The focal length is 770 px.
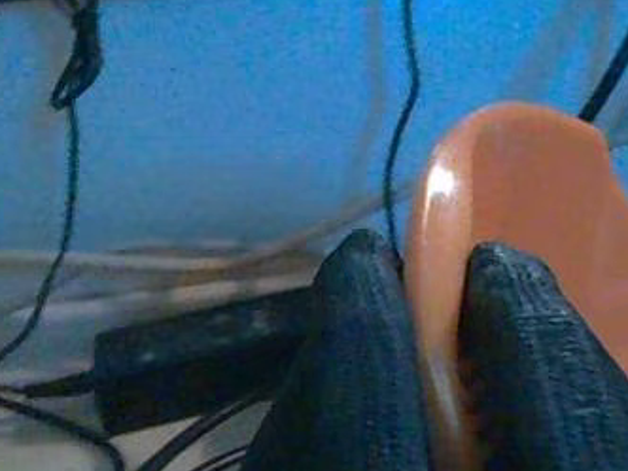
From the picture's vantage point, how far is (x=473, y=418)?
0.239ft

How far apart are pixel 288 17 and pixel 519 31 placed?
11.5 centimetres

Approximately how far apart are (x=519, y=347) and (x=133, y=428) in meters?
0.33

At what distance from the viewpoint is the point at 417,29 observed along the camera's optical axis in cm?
37.4

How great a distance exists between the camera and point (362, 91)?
0.38m

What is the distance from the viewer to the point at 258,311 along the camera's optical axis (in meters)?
0.41

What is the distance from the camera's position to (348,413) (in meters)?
0.06

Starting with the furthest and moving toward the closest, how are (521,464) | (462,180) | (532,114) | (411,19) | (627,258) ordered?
(411,19), (627,258), (532,114), (462,180), (521,464)

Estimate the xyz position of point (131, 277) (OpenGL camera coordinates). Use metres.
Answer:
(-0.096, -0.023, -0.416)

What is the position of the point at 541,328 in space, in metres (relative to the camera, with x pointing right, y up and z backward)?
(0.022, -0.009, -0.071)

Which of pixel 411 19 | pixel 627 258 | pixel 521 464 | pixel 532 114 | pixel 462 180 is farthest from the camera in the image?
pixel 411 19

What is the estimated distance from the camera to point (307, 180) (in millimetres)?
404

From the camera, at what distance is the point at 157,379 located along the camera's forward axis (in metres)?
0.37

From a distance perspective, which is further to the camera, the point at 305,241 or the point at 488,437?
the point at 305,241

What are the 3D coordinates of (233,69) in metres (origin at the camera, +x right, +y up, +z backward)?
(-0.039, 0.081, -0.379)

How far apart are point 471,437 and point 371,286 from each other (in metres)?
0.02

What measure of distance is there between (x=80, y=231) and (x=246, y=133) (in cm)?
10.2

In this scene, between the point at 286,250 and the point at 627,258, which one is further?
the point at 286,250

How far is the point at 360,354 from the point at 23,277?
0.38 metres

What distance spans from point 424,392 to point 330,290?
0.01 metres

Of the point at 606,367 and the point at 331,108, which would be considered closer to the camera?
the point at 606,367

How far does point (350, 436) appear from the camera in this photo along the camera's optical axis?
0.06 meters

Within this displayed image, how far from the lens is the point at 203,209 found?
409 mm
